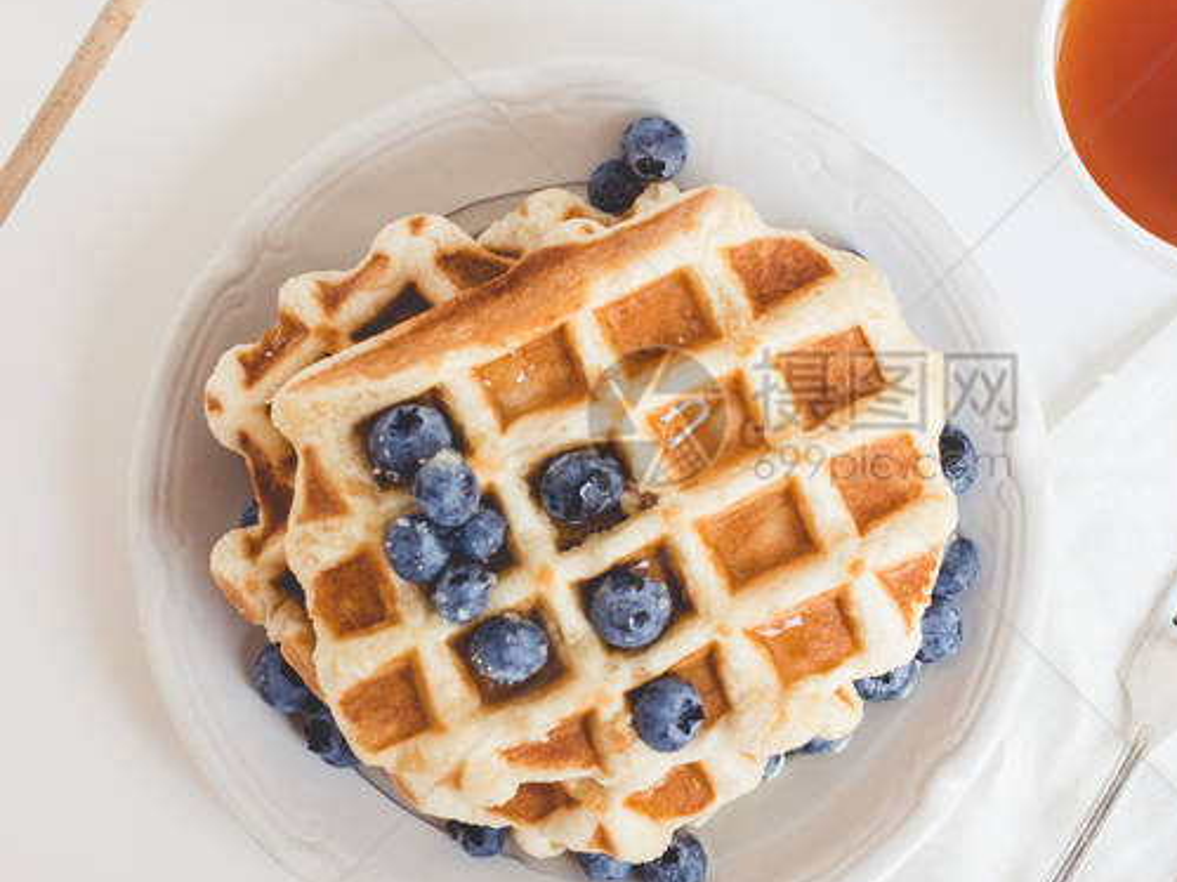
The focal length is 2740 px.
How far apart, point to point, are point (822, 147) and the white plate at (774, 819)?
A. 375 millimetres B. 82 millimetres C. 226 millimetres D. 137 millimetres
D
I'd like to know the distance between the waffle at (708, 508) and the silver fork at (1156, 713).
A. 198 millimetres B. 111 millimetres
B
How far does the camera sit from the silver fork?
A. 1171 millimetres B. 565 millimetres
B
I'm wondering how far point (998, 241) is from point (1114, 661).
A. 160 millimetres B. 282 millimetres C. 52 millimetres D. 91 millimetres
D
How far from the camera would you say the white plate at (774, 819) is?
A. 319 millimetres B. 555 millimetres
B
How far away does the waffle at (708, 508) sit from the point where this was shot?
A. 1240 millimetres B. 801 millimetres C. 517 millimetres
C
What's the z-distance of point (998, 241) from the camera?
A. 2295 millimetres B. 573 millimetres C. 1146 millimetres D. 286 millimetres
B
